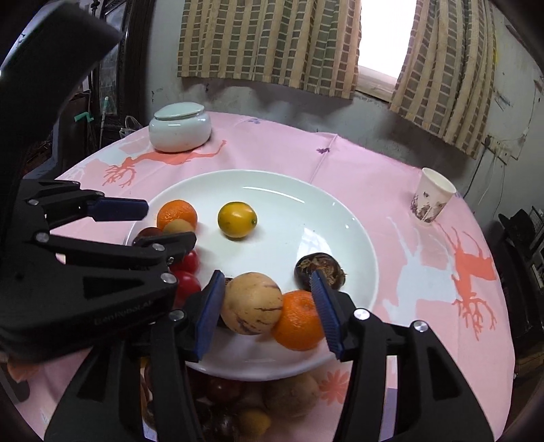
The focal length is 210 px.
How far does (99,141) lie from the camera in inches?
42.51

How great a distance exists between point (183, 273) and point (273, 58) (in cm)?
89.1

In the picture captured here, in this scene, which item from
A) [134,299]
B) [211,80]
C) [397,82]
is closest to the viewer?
[134,299]

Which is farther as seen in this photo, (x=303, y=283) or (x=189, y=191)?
(x=189, y=191)

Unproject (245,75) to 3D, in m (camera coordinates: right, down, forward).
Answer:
(-0.113, -0.702, 0.821)

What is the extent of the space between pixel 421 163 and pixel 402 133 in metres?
0.175

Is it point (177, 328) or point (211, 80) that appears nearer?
point (177, 328)

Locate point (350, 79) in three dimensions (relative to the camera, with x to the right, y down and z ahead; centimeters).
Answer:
(33.4, -59.0, 67.0)

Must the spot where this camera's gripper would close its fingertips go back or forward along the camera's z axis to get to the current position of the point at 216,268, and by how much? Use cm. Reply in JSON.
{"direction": "forward", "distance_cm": 6.9}

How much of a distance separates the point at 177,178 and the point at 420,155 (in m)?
0.995

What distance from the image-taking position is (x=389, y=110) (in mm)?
710

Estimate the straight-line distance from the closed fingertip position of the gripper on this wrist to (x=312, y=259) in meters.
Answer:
0.068

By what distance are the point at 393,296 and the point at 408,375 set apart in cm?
17.3

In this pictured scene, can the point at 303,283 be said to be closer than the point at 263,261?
Yes

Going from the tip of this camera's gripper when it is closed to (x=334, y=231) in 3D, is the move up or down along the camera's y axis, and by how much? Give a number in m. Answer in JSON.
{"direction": "up", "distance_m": 0.025}

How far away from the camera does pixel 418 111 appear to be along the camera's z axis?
57.6 centimetres

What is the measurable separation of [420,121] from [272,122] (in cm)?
59.8

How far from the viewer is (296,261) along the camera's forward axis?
0.214m

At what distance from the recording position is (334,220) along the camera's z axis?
250 millimetres

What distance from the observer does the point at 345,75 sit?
0.654 metres

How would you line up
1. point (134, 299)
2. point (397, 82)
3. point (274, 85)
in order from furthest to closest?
point (274, 85), point (397, 82), point (134, 299)

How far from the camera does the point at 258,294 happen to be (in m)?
0.116

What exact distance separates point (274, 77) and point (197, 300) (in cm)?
92.5

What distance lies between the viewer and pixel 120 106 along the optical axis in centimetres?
93.3

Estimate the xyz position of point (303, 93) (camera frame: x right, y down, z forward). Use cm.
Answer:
(15.7, -59.0, 81.9)

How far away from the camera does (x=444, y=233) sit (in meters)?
0.276

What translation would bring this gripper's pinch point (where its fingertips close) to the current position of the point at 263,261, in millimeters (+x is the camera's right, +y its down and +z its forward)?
(-7, 4, 81)
